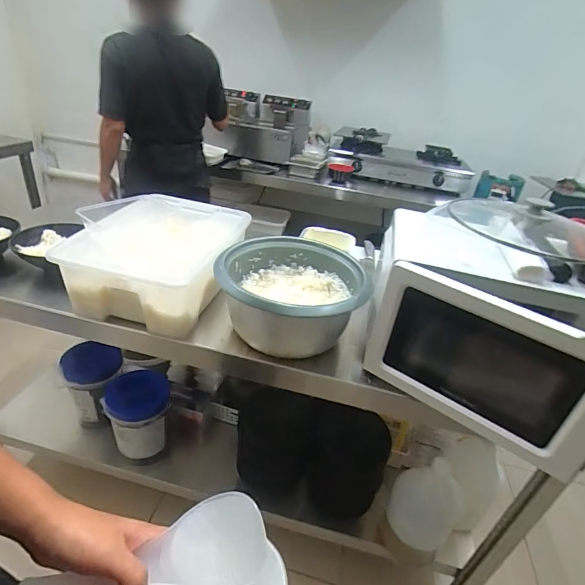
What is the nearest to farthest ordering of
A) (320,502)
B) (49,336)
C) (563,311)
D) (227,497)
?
(227,497) → (563,311) → (320,502) → (49,336)

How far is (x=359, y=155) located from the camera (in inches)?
69.46

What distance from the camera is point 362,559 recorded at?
1.148m

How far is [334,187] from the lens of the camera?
1802 mm

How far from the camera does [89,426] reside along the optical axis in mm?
1184

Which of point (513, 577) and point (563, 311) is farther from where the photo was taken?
point (513, 577)

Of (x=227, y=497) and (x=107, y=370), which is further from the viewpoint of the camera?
(x=107, y=370)

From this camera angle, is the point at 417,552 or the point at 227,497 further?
the point at 417,552

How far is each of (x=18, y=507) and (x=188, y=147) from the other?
4.715 ft

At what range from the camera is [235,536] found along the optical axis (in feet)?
1.097

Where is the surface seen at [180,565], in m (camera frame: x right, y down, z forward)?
(-0.092, 0.224, 0.322)

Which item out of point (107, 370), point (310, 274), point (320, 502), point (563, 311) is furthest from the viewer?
point (107, 370)

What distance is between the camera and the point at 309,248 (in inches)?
33.87

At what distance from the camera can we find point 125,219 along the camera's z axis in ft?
2.862

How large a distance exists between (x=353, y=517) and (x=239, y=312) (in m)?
0.614

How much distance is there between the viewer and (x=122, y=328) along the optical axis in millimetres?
780

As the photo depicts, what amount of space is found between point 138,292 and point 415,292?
1.554ft

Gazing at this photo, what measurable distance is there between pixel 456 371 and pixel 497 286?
200mm

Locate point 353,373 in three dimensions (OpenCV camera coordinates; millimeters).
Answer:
(114, 151, 731)

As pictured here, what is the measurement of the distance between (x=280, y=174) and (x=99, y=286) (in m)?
1.205

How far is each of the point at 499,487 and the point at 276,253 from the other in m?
0.820

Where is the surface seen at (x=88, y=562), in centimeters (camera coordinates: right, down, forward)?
(-15.2, 20.2, 29.3)

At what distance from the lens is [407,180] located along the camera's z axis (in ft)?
5.800
